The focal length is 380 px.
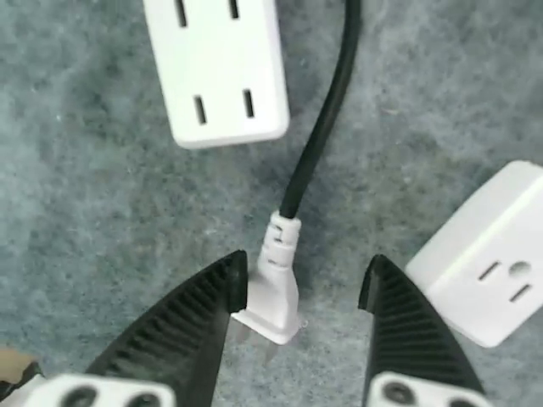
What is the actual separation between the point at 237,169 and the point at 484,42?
78 millimetres

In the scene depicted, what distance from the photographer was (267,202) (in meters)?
0.124

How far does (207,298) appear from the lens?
4.18 inches

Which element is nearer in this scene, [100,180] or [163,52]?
[163,52]

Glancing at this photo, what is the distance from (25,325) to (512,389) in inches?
7.31

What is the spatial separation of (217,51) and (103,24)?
0.130 ft

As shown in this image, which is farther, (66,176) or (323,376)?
(323,376)

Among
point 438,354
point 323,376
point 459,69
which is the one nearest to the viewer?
point 438,354

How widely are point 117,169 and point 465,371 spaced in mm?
110

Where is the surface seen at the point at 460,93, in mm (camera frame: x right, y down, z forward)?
(51, -31, 109)

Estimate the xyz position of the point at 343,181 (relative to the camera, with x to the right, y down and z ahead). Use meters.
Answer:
(0.020, -0.007, 0.120)

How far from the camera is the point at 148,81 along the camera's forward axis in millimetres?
113

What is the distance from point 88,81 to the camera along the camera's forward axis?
0.114 metres

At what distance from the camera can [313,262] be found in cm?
13.0

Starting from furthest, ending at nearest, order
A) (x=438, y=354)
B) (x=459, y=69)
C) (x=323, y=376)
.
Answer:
1. (x=323, y=376)
2. (x=459, y=69)
3. (x=438, y=354)

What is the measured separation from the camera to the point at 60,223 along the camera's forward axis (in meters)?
0.132

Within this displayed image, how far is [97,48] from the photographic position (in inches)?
4.36

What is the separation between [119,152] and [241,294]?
5.9 centimetres

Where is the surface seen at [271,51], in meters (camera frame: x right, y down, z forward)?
(-0.002, -0.037, 0.094)

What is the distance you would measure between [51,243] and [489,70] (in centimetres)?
15.0

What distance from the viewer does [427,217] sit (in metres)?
0.122

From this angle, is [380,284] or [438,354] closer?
[438,354]

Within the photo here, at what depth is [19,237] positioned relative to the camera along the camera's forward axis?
135 millimetres
